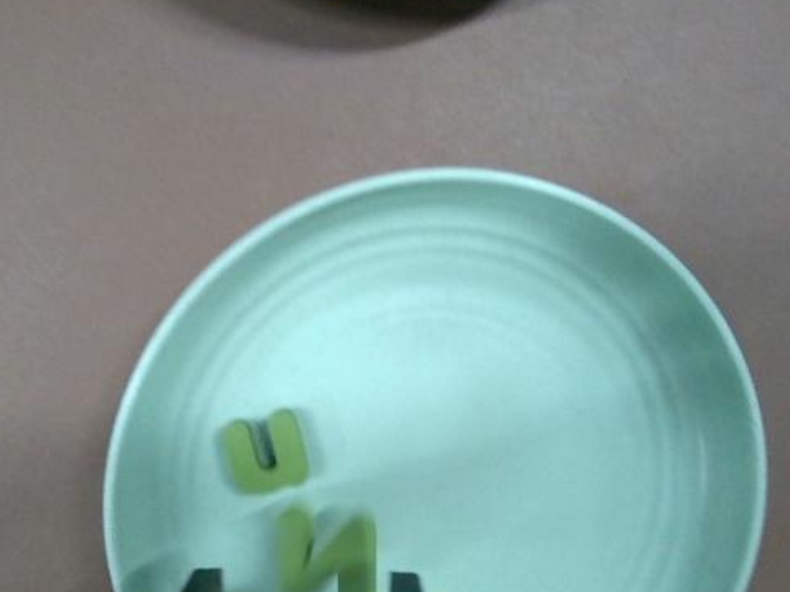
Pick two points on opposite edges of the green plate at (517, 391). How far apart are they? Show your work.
Physical span ≈ 19.4 cm
Opposite edges: (106, 520), (756, 404)
Span in pixels = sqrt((756 - 106)^2 + (520 - 404)^2) = 660 px
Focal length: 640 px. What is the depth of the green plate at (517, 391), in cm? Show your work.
Distance = focal length * physical span / span in pixels = 640 * 19.4 / 660 = 18.8 cm
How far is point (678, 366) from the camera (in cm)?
19.5
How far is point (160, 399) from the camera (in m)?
0.187
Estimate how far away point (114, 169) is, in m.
0.191
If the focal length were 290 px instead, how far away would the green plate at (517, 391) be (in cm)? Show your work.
Distance = focal length * physical span / span in pixels = 290 * 19.4 / 660 = 8.5 cm
